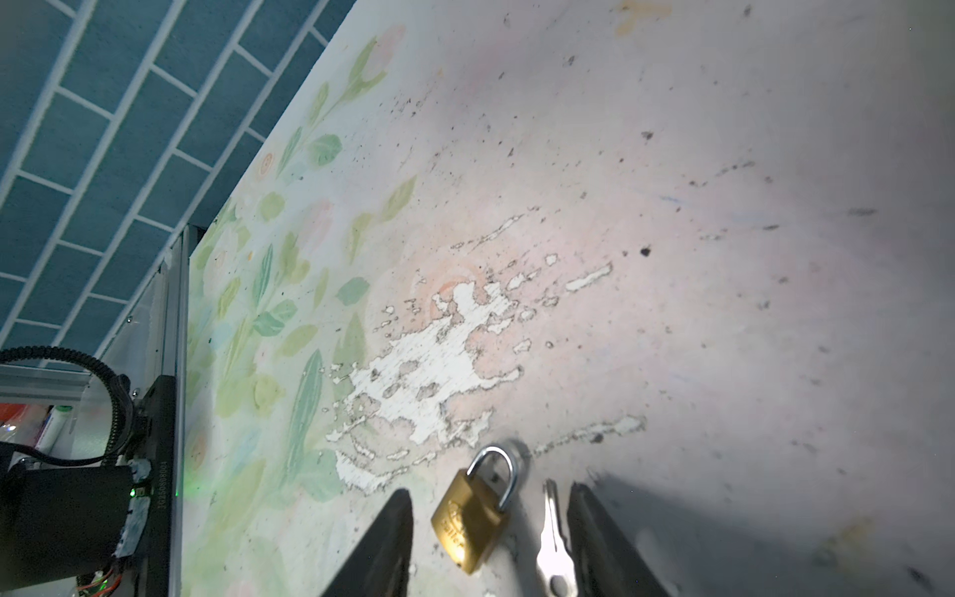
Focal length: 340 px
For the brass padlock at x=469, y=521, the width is 2.1 centimetres.
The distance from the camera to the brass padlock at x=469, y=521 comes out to 10.5 centimetres.
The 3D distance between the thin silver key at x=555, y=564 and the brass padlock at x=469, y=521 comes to 2.7 centimetres.
